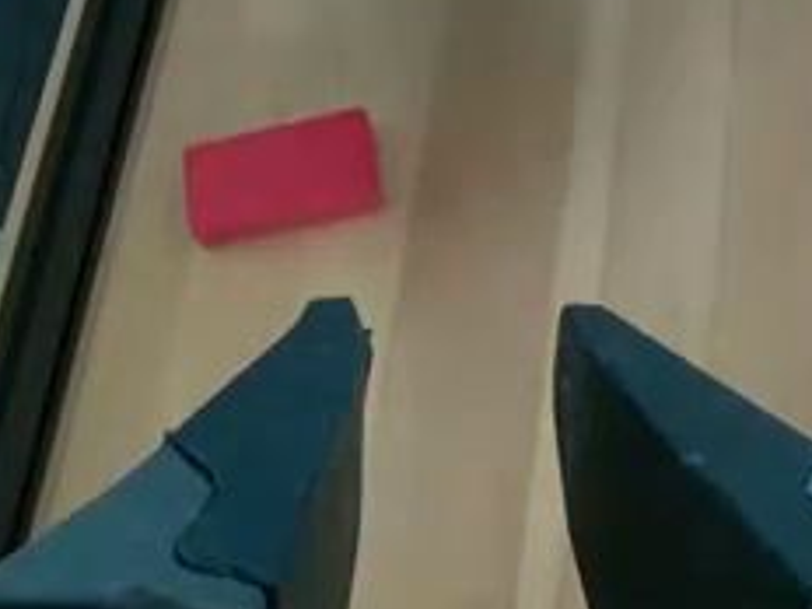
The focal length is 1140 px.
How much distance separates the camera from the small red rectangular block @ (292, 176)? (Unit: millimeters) ~356 millimeters
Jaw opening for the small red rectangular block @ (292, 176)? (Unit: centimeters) ~3.4 centimeters
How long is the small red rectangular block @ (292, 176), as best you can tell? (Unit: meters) ~0.061 meters
